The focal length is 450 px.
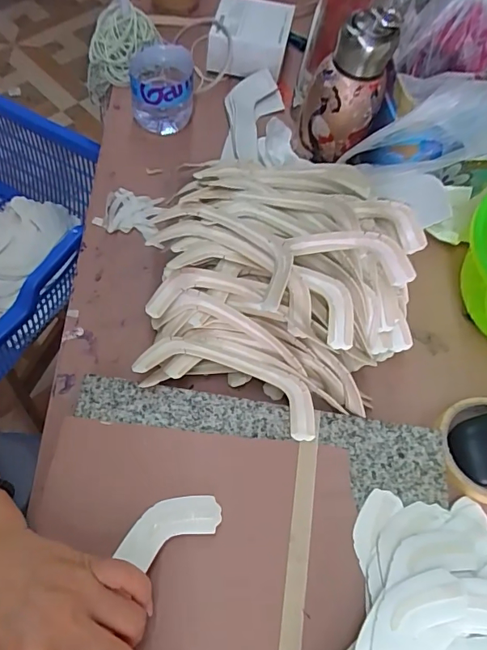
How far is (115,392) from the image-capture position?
0.356 meters

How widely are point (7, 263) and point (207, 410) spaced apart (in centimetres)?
46.0

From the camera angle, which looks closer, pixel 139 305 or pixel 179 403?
pixel 179 403

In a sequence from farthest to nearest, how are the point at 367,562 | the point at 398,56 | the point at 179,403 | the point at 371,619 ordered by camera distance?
the point at 398,56 > the point at 179,403 > the point at 367,562 > the point at 371,619

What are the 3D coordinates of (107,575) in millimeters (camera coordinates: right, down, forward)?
(-83, 153, 240)

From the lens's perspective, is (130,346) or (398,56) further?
(398,56)

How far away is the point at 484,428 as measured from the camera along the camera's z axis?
399mm

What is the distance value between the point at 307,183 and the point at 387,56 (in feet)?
0.430

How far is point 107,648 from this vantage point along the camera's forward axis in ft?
0.710

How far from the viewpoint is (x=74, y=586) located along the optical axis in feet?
0.736

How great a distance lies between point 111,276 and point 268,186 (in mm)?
171

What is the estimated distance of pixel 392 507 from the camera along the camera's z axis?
0.342m

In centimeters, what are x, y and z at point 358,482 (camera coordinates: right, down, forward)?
(8.5, 12.8, 35.0)

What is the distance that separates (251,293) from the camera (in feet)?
1.261

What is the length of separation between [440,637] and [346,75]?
0.465 m

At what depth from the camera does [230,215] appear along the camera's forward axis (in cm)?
41.3

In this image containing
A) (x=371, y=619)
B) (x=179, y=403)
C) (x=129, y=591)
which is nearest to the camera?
(x=129, y=591)

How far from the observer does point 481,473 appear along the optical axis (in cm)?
38.3

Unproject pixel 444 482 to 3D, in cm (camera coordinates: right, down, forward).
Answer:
(15.0, 12.9, 36.1)

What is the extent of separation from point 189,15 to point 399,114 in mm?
367

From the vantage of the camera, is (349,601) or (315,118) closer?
(349,601)

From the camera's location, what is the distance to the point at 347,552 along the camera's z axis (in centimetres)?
31.7

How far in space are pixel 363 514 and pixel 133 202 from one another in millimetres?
380
